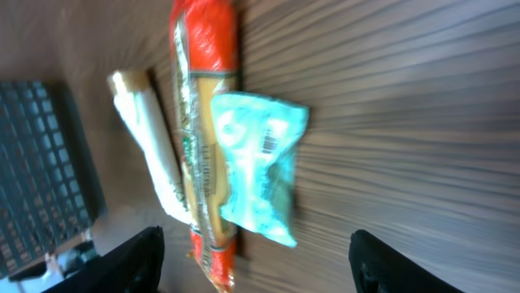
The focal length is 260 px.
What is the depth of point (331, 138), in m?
0.201
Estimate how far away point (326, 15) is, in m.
0.177
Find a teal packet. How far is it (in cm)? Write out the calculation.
Position in the image: (258, 122)
Edge pixels: (248, 229), (260, 95)
Size in pixels = sqrt((260 - 248)^2 + (229 - 95)^2) = 135 px
Actual size: about 11.6 cm
Depth = focal length * actual size / size in pixels = 260 * 11.6 / 135 = 22.3 cm
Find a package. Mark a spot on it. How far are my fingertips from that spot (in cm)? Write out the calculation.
Where the fingertips would meet: pixel (256, 242), depth: about 9.5 cm
Package: pixel (136, 102), depth: about 31.2 cm
Ahead = object depth - fingertip depth = 31.2 - 9.5 = 21.7 cm
Right of the fingertips: about -14.4 cm
Down from the fingertips: about -8.5 cm
Total distance = sqrt(ahead^2 + right^2 + down^2) = sqrt(21.7^2 + (-14.4)^2 + (-8.5)^2) = 27.4 cm
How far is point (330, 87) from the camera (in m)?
0.189
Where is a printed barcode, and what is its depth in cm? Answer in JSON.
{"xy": [270, 142], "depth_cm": 20.2}
